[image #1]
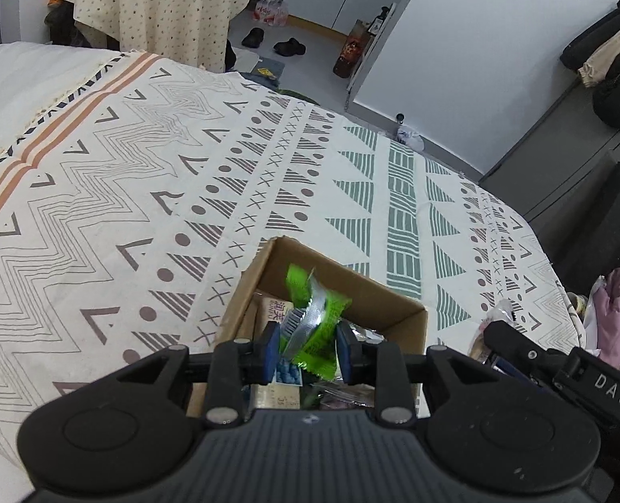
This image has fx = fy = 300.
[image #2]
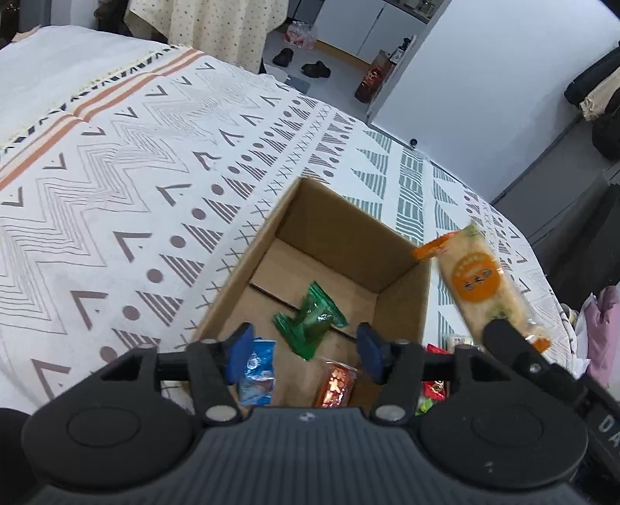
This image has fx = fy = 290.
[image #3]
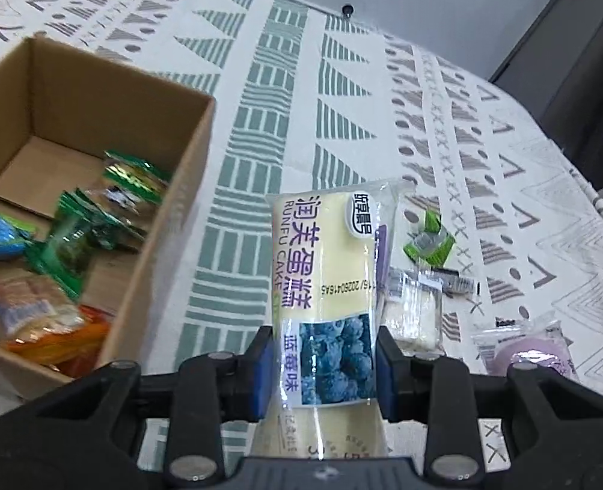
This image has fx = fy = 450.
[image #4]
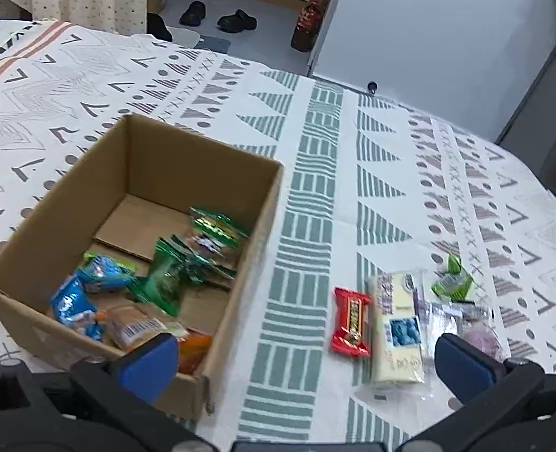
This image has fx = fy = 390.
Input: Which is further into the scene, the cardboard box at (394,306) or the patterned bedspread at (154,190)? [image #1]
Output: The patterned bedspread
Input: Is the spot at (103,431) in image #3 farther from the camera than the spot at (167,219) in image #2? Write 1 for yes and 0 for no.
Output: 0
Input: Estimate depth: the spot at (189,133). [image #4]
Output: 317 mm
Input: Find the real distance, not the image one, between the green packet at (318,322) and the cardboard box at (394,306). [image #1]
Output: 138 mm
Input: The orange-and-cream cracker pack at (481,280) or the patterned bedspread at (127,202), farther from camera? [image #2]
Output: The patterned bedspread
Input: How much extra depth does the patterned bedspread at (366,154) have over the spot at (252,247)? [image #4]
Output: 295 mm
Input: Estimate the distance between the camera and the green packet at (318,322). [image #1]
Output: 137 mm
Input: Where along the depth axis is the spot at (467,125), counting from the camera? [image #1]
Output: 1310 mm
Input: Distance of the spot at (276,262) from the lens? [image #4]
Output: 376 mm
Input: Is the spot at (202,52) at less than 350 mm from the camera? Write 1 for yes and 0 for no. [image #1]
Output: 0
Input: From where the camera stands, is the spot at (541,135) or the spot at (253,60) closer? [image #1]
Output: The spot at (541,135)
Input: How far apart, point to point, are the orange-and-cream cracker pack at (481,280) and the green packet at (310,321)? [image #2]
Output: 159 mm
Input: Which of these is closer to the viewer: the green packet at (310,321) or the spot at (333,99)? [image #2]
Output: The green packet at (310,321)
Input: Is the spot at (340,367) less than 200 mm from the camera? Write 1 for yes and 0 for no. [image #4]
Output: 0
